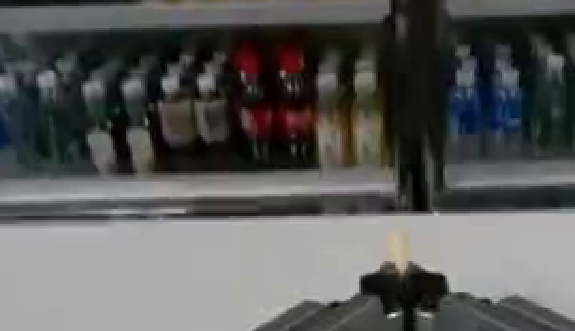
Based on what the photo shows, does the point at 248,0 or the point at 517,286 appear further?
the point at 248,0

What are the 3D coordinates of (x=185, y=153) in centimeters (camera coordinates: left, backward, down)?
(19.4, -126.1, -2.4)

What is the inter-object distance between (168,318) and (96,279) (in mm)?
57

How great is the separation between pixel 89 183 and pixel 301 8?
536mm

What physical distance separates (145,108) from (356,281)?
38.04 inches

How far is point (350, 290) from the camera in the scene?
0.319 m

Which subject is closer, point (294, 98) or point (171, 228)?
point (171, 228)

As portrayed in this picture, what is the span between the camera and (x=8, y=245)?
0.390 metres

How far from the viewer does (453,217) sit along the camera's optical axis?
361mm

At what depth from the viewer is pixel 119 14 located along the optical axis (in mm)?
1110

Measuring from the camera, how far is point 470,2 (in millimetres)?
996

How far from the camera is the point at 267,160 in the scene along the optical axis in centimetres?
123.3

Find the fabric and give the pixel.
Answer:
(399, 247)

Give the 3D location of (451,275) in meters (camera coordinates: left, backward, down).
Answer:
(-0.086, -0.317, 0.057)

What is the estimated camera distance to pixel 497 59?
3.794 ft

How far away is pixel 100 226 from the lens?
397mm

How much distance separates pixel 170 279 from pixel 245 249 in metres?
0.043

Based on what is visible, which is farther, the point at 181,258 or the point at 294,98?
the point at 294,98
